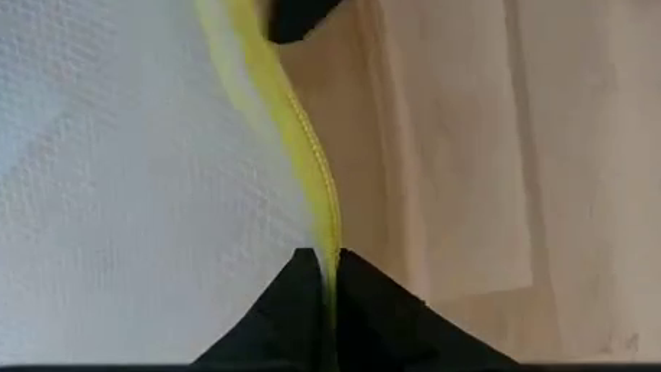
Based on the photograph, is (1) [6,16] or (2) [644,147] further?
(2) [644,147]

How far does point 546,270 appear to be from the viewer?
0.20 m

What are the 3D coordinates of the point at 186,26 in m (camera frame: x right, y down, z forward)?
(-0.053, -0.058, 0.166)

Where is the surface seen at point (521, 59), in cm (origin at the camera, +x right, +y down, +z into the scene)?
(7.6, -5.1, 19.5)

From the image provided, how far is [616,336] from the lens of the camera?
21.2cm

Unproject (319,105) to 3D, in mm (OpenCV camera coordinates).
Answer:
(-5, -31, 183)

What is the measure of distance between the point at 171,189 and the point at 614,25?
0.19 m

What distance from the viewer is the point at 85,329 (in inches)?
6.70

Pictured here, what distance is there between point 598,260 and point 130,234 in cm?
19.2

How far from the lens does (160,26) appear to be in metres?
0.17

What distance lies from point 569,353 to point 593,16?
14.1 cm

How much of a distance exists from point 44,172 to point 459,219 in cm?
16.2

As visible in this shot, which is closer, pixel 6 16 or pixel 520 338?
pixel 6 16

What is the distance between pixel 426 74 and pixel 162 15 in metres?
0.10

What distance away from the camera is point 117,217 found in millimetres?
168

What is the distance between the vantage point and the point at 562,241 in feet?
0.67

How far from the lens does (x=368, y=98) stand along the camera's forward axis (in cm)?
18.6

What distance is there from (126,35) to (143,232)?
73 mm

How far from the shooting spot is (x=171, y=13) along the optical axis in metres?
0.17

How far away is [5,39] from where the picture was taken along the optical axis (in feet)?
0.51
